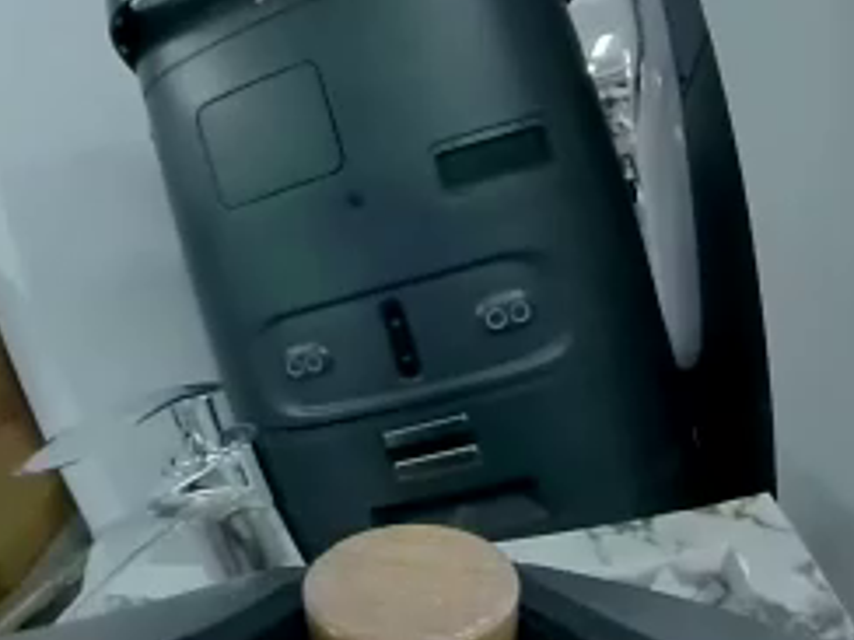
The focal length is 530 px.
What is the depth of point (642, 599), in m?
0.08
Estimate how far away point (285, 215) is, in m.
0.56
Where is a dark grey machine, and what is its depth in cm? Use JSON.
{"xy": [390, 229], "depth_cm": 54.8}
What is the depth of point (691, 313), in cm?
83.2
